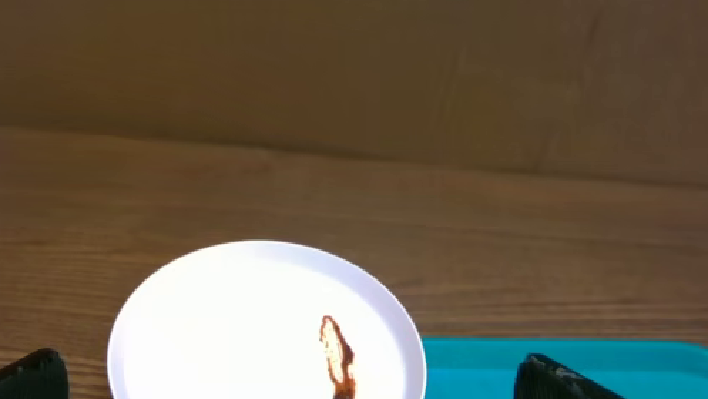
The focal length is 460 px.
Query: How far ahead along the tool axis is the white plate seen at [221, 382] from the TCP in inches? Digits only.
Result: 5.4
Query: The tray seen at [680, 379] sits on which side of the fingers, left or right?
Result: right
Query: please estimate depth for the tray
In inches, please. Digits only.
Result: 12.6
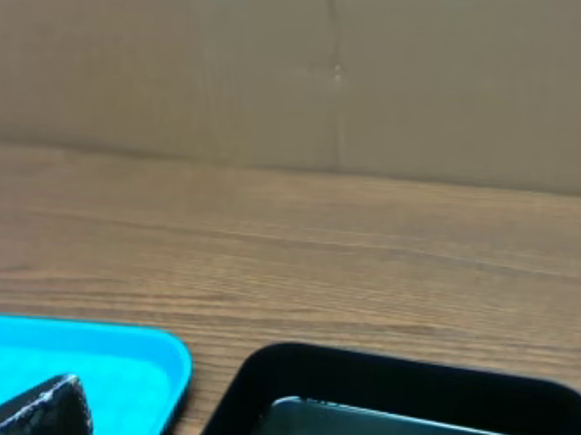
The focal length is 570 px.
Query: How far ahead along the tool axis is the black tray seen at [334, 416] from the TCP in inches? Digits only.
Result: 7.0
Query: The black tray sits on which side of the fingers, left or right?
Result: left
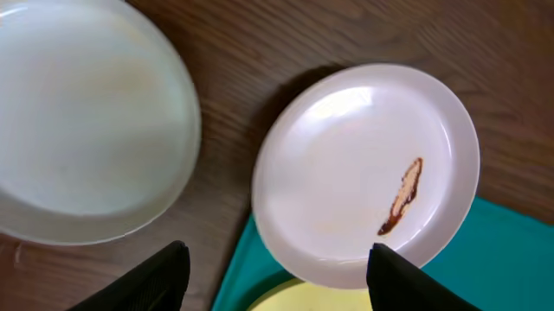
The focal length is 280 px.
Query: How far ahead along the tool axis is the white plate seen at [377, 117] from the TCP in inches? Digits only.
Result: 5.9
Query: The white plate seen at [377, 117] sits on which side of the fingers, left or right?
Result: right
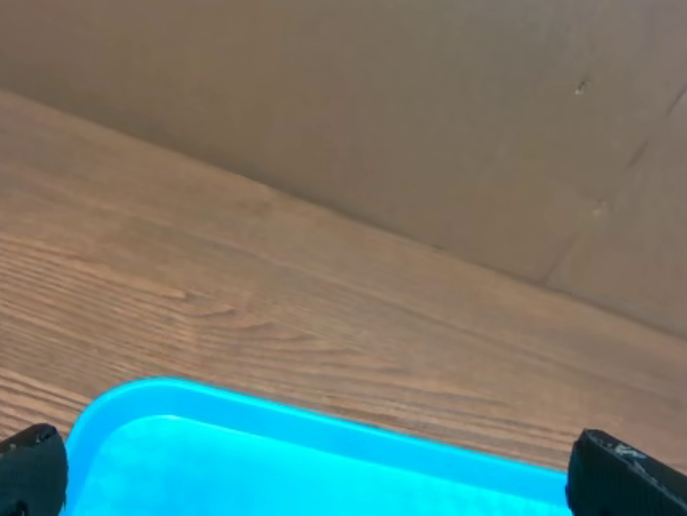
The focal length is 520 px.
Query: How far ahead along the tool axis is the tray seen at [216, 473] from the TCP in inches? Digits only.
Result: 5.0
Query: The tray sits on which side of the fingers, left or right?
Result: left
